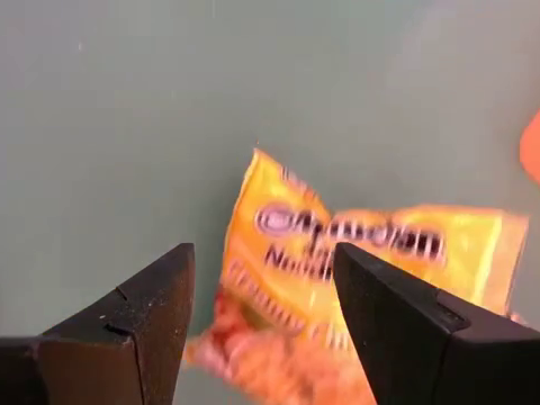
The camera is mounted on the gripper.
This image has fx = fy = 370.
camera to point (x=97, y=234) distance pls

19cm

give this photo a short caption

robot gripper over a crinkled orange packet

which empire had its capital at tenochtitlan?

the aztec empire

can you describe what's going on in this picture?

a crinkled orange and yellow packet with dark printed lettering lies on a plain grey-green surface, and the image is rather blurry. two black gripper fingers reach in from the bottom corners, and part of a rounded orange-red thing shows at the right edge.

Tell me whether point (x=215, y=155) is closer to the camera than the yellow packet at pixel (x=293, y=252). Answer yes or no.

no

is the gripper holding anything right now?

it doesn't look like it's gripping anything, as its fingers are apart with part of the packet visible between them.

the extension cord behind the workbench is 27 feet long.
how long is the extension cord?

27 feet

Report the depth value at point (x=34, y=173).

19cm

